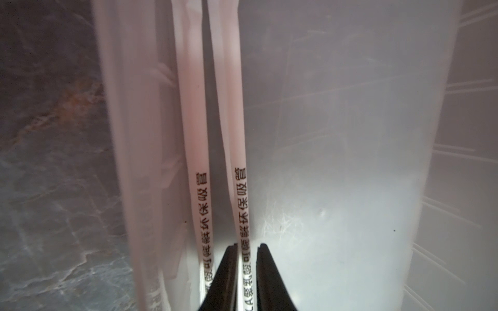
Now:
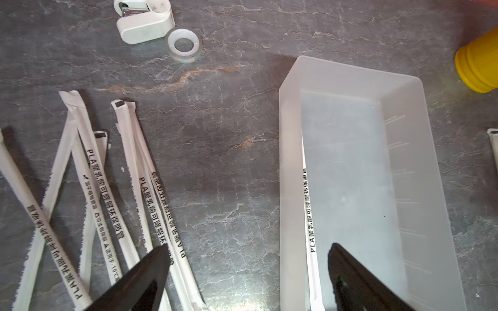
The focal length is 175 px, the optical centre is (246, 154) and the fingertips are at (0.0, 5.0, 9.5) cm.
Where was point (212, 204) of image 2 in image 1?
[15, 264]
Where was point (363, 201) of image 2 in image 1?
[365, 214]
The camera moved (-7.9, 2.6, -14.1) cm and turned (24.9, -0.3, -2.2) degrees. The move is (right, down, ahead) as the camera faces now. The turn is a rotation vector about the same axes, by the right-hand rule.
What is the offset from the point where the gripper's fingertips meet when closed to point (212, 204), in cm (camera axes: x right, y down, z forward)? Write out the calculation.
Match in image 1: (15, 264)
Lens distortion: small
Corrected for the turn = (15, 264) rotated by (-24.9, 0.3, 2.2) degrees = (-111, 404)
Disparity in x = -111 - 212 = -323 px
Pixels from centre = -111 - 246 = -357 px
Depth = (focal length * move right - pixels from centre * move ahead) / disparity = (175 * (-7.9) - (-357) * (-14.1)) / (-323) = (-1382.5 - 5033.7) / (-323) = -6416.2 / (-323) = 19.9 cm
Right of the camera ≈ -4.0 cm
Down from the camera ≈ 5.4 cm
Offset = (right, down, depth) - fingertips = (-4.0, 5.4, 19.9) - (0.0, 5.0, 9.5) = (-4.0, 0.4, 10.4) cm
Would the fingertips close on that exact spot? no
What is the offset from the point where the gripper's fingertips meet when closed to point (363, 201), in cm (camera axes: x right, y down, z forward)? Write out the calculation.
Match in image 1: (365, 214)
Lens distortion: small
Corrected for the turn = (365, 214) rotated by (-24.9, 0.3, 2.2) degrees = (400, 330)
Disparity in y = 330 - 201 = 129 px
Pixels from centre = 330 - 154 = 176 px
Depth = (focal length * move down - pixels from centre * move ahead) / disparity = (175 * 2.6 - 176 * (-14.1)) / 129 = (455 - (-2481.6)) / 129 = 2936.6 / 129 = 22.8 cm
Right of the camera ≈ 15.2 cm
Down from the camera ≈ 5.8 cm
Offset = (right, down, depth) - fingertips = (15.2, 5.8, 22.8) - (0.0, 5.0, 9.5) = (15.2, 0.8, 13.3) cm
Would the fingertips close on that exact spot? no
